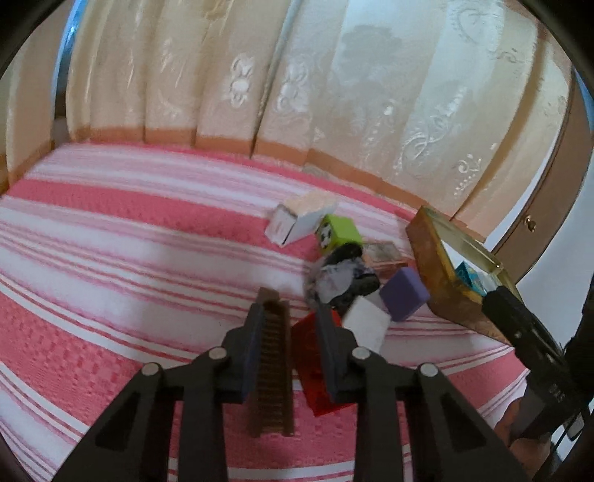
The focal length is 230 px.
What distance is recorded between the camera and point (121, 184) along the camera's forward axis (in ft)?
0.684

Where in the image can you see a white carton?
(300, 219)

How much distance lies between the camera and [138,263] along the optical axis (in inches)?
5.97

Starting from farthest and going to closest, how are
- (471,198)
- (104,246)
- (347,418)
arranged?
(471,198)
(104,246)
(347,418)

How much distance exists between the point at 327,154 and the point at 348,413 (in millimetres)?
383

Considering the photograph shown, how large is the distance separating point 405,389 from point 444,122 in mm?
456

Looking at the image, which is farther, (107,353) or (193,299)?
(193,299)

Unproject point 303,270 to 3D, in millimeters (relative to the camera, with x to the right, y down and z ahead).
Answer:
(12, 15, 208)

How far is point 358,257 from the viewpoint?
19.5 cm

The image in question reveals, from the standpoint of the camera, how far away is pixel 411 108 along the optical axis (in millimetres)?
290

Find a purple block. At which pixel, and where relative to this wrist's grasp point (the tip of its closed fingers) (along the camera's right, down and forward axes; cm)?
[404, 294], offset (10.5, 0.3, 5.7)

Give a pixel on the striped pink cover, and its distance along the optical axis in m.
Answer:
(111, 259), 0.142 m

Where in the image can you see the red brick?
[316,370]

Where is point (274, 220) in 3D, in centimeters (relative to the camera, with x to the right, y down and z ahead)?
(-1.5, -3.0, 20.7)

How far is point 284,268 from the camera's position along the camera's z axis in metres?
0.202

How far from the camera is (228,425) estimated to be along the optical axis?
97mm

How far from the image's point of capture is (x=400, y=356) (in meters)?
0.169

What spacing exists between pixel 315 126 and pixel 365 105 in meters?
0.095

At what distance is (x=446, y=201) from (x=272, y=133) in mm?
439

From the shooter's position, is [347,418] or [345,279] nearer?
[347,418]

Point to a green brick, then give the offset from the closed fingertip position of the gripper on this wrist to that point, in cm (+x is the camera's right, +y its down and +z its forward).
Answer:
[340,233], offset (4.8, -5.4, 8.4)

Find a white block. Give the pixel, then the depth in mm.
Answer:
(366,326), 157 mm

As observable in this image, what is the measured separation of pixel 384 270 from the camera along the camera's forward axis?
9.22 inches
